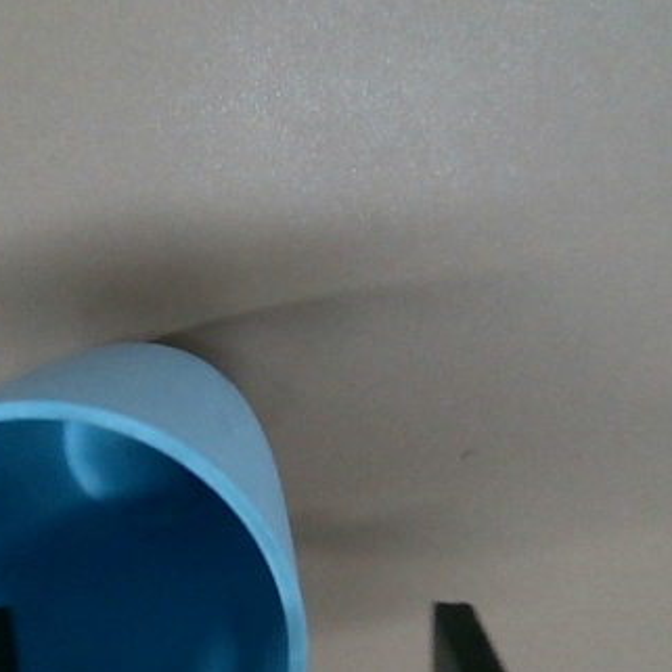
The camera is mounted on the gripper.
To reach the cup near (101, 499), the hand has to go left.
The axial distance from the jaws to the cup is 6.7 centimeters.
